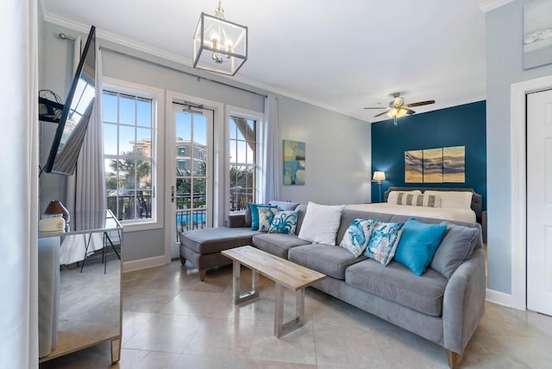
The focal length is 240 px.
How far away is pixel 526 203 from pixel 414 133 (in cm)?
408

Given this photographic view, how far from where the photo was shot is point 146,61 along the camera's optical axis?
10.5 feet

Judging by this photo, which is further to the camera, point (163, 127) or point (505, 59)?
point (163, 127)

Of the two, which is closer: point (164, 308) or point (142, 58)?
point (164, 308)

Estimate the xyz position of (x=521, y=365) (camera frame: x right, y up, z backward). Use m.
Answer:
(1.53, -1.12, -1.51)

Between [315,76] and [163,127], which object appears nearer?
[163,127]

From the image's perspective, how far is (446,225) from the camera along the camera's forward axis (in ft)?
6.37

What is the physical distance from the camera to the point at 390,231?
2.13m

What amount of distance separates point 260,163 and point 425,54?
2.96 metres

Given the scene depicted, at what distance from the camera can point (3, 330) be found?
729mm

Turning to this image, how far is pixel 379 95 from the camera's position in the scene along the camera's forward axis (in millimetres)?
4844

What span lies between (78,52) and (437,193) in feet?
20.6

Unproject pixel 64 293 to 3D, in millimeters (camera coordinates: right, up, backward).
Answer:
(-1252, -643, -1437)

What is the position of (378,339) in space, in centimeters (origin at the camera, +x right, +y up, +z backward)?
(74, -112, -176)

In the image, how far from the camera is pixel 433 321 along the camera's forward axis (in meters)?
1.56

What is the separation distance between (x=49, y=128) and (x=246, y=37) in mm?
2266

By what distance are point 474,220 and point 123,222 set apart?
18.7 ft

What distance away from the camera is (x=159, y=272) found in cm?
300

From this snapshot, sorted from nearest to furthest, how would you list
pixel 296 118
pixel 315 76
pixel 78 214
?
pixel 78 214, pixel 315 76, pixel 296 118

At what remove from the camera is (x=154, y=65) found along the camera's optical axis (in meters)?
3.28

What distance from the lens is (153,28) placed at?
280 cm

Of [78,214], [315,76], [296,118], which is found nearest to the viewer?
[78,214]

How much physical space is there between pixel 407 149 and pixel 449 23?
3.67 m
